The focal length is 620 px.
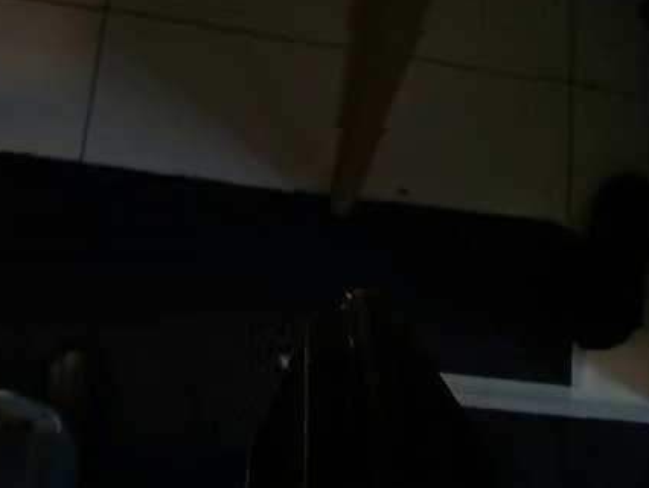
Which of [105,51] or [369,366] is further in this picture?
[105,51]

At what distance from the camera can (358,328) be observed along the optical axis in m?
0.088

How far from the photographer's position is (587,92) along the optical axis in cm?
70.3

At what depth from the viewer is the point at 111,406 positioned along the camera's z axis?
0.563 metres

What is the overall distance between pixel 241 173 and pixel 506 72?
318 mm

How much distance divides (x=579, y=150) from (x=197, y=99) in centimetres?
42.7

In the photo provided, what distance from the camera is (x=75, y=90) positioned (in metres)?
0.607

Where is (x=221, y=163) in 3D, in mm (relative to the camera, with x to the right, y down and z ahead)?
(-108, -81, 620)

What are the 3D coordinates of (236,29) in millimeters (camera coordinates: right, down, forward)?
(-97, -233, 648)

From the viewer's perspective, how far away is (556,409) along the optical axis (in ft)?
2.142

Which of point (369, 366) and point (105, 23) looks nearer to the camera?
point (369, 366)

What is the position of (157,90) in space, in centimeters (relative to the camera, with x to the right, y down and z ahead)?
(-17.7, -16.0, 62.3)

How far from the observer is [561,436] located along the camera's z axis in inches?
25.68

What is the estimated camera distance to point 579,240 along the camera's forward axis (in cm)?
67.6

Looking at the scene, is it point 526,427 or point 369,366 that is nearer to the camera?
point 369,366

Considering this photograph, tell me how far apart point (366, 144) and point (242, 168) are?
0.660 feet

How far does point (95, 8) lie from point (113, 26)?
0.028 metres

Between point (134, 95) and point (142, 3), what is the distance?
10.5 centimetres

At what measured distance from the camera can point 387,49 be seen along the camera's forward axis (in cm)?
33.3

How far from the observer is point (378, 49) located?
333mm

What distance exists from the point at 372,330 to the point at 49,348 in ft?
1.785
